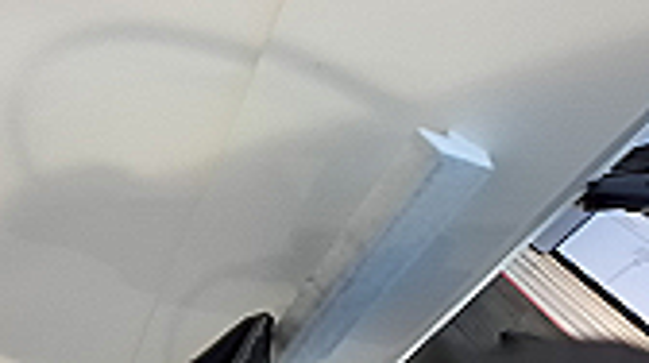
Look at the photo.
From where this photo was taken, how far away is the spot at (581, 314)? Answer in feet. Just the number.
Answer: 7.0
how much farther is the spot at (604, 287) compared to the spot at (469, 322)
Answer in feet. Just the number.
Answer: 1.9
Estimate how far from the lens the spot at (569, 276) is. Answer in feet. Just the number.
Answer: 8.0
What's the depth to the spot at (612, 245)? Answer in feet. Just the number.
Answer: 7.8
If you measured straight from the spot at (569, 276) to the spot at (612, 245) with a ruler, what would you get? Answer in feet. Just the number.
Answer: 1.1
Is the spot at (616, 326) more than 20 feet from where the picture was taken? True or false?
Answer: False.
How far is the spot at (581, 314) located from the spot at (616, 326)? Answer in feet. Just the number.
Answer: 0.7
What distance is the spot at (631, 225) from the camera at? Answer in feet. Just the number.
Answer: 7.6
